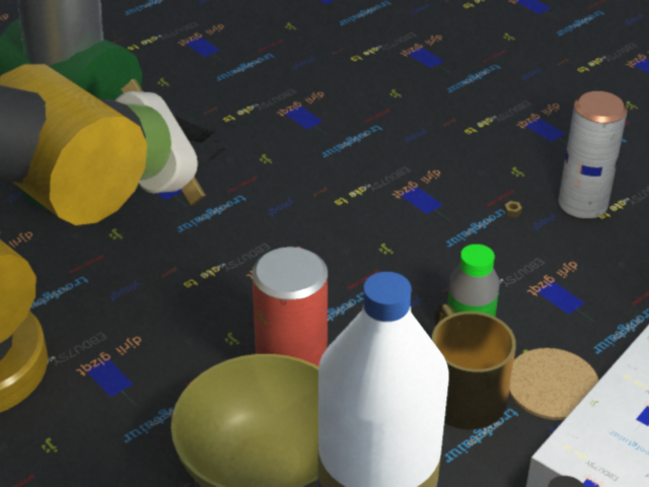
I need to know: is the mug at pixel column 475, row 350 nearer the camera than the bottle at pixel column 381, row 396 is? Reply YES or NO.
NO.
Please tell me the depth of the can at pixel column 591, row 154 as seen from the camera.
1.254 m.
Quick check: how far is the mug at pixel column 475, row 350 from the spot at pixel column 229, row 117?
0.476 m.
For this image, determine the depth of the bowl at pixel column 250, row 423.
1.095 m.
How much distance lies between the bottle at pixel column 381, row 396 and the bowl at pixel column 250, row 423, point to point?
0.319 m.
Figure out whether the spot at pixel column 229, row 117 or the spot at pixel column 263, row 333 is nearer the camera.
The spot at pixel column 263, row 333.
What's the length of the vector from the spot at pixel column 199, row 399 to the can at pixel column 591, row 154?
0.478 m.
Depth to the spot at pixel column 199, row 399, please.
1.071 m.
